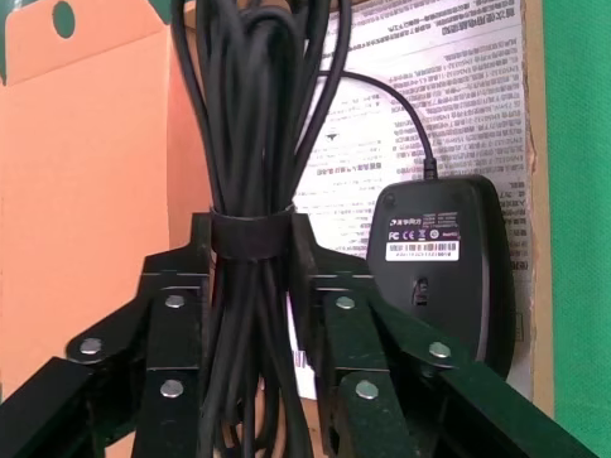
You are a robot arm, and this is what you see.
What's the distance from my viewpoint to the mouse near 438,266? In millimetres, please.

239 millimetres, roughly.

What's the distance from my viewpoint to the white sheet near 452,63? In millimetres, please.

249 millimetres, roughly.

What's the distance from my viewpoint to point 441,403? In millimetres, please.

108 millimetres, roughly.

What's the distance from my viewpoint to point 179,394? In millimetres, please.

91 millimetres, roughly.

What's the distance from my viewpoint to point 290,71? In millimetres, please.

145 millimetres, roughly.

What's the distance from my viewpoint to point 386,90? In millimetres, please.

262 millimetres, roughly.

